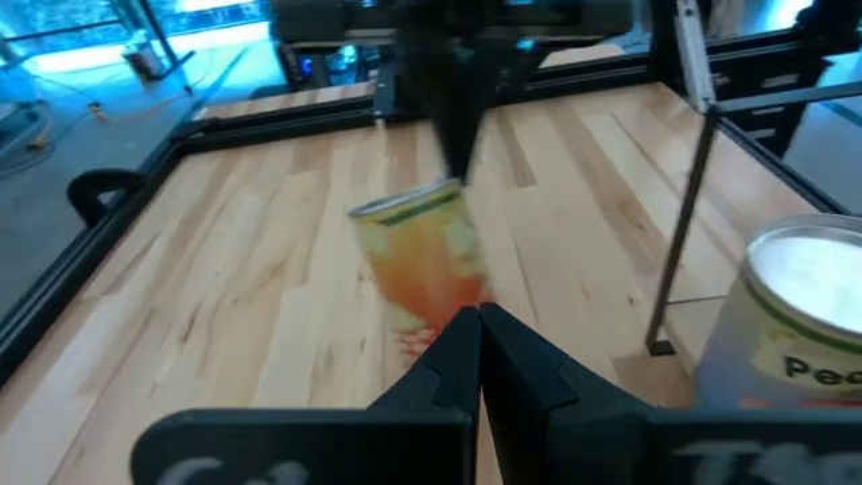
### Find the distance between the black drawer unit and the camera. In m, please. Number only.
0.673

